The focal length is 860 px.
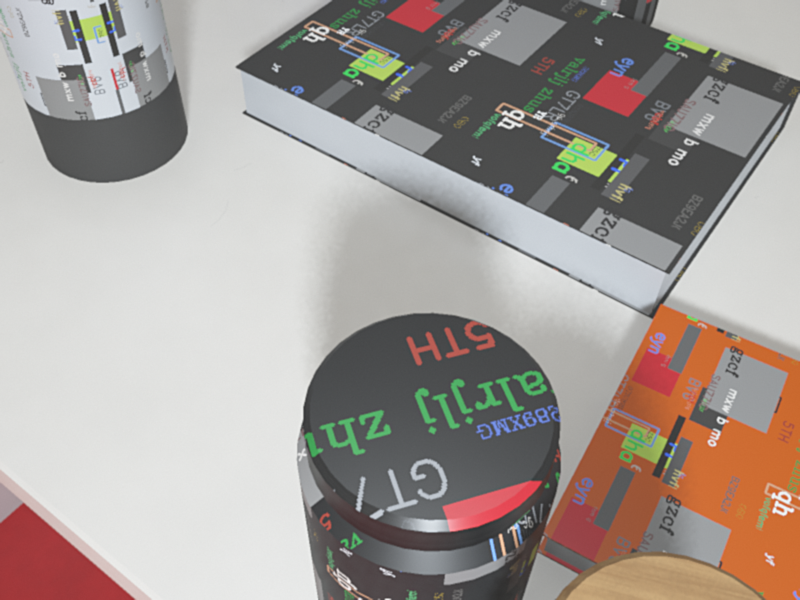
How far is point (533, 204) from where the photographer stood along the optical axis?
0.390 m

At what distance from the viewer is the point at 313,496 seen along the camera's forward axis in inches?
8.98

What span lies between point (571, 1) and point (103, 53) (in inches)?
10.53

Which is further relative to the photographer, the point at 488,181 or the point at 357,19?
the point at 357,19

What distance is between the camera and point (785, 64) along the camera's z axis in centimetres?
51.7

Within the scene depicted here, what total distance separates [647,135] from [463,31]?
12.4 cm

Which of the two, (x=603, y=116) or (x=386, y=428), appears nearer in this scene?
(x=386, y=428)

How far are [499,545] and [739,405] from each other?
16.4cm

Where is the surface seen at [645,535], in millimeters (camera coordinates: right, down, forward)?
(87, 83, 304)

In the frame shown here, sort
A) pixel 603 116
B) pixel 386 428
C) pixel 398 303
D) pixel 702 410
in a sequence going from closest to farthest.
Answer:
pixel 386 428 → pixel 702 410 → pixel 398 303 → pixel 603 116

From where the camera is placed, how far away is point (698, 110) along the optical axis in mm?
437

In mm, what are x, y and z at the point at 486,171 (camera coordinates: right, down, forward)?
(41, -60, 404)

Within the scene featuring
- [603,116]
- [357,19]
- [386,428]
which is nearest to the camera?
[386,428]

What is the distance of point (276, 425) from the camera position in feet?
1.144

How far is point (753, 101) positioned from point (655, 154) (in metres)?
0.073

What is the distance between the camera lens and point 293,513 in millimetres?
324

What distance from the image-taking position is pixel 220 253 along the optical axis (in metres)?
0.410

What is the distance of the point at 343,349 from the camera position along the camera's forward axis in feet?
0.778

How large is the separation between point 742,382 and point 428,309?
0.135 meters

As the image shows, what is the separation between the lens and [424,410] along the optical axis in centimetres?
22.5

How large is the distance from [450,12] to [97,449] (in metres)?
0.309

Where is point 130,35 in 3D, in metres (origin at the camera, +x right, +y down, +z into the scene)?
(-0.123, -0.120, 0.392)
